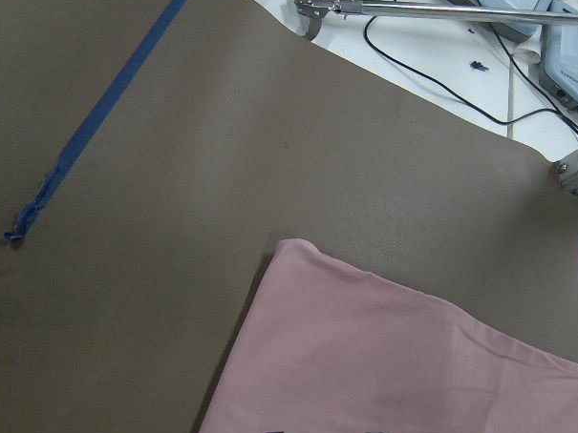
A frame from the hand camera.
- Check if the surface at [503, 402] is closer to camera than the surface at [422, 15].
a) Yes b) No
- a
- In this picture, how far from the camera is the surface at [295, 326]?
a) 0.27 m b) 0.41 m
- a
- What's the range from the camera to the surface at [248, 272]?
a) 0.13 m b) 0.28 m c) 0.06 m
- b
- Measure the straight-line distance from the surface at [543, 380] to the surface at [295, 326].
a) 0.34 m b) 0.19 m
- b
